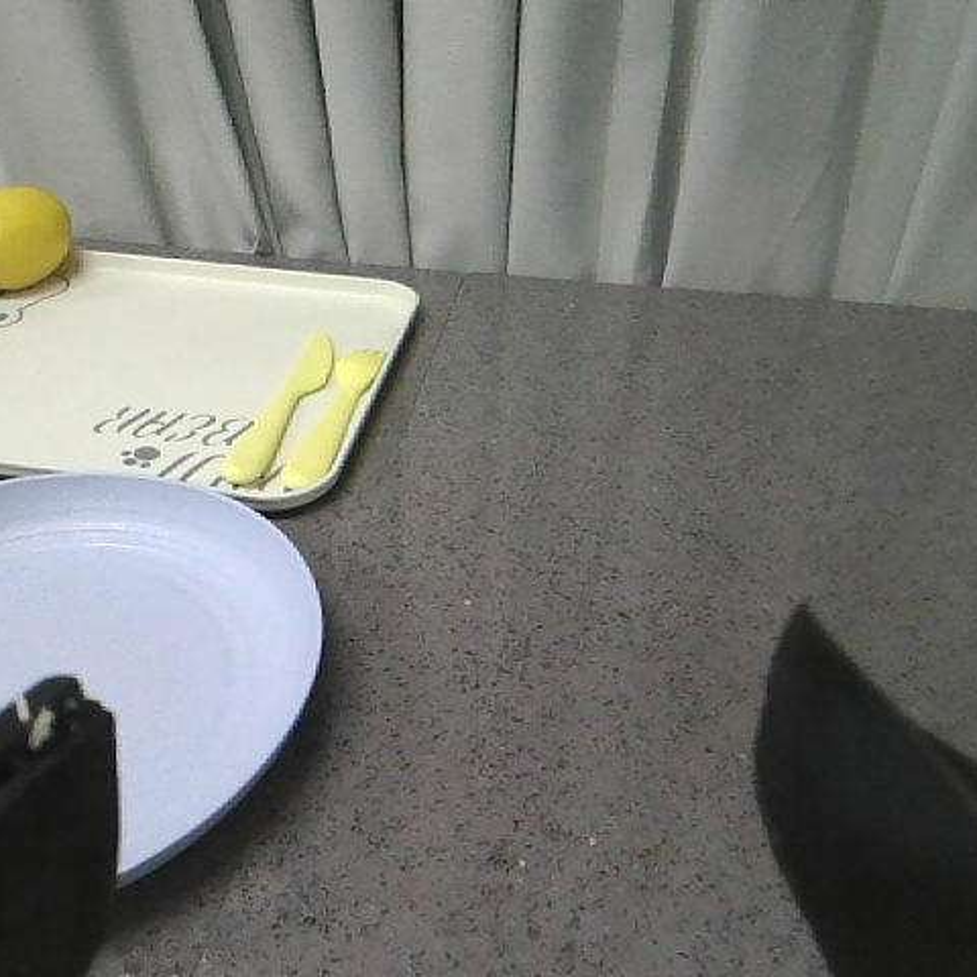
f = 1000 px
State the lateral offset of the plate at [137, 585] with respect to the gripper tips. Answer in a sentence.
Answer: I need to move sideways to line up with the plate at [137, 585], and the move is 12.3 cm to the left.
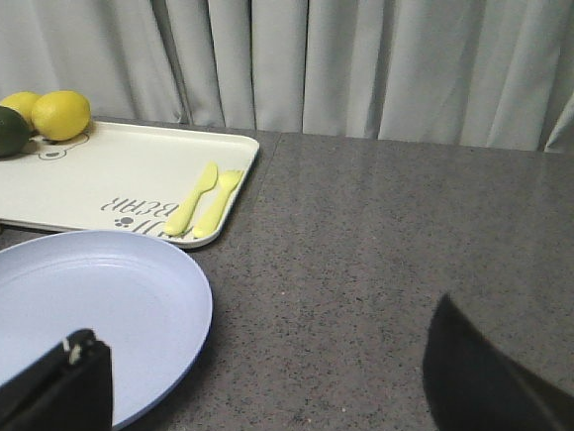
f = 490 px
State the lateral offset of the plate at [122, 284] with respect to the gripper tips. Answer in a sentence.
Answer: I need to move sideways to line up with the plate at [122, 284], and the move is 12.3 cm to the left.
